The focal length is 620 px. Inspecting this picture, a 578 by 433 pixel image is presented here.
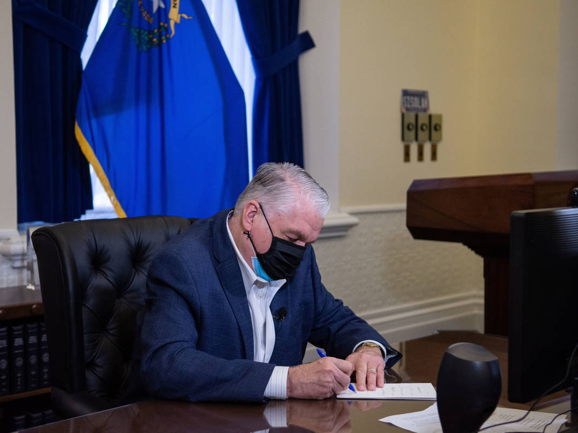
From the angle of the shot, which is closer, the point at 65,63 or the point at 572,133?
the point at 65,63

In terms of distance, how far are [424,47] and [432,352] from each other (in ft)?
10.6

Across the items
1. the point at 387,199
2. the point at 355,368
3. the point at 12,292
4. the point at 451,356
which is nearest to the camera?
the point at 451,356

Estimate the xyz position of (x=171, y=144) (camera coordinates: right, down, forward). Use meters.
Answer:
(-0.65, -0.40, 3.40)

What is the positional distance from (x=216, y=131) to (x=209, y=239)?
6.39 feet

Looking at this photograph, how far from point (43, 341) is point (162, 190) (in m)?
1.13

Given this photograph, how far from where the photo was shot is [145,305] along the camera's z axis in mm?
1614

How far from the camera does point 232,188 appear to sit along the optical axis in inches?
142

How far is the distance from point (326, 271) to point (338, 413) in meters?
2.72

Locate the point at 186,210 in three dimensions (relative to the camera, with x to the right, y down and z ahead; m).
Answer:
(-0.58, -0.04, 3.47)

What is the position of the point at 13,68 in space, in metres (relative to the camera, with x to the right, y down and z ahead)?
(-1.24, -0.67, 2.78)

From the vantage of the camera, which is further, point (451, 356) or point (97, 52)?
point (97, 52)

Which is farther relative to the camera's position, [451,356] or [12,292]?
[12,292]

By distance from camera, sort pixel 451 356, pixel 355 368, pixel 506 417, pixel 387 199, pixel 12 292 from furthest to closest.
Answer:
1. pixel 387 199
2. pixel 12 292
3. pixel 355 368
4. pixel 506 417
5. pixel 451 356

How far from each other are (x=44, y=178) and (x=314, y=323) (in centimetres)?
168

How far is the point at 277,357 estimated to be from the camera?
173cm

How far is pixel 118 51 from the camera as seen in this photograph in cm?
317

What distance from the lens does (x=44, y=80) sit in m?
2.87

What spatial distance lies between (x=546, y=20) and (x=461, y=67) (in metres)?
0.67

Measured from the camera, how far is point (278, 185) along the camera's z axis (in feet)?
5.48

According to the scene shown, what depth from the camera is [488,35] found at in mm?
4690

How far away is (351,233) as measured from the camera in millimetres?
4122

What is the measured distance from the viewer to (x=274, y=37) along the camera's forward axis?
3731 millimetres
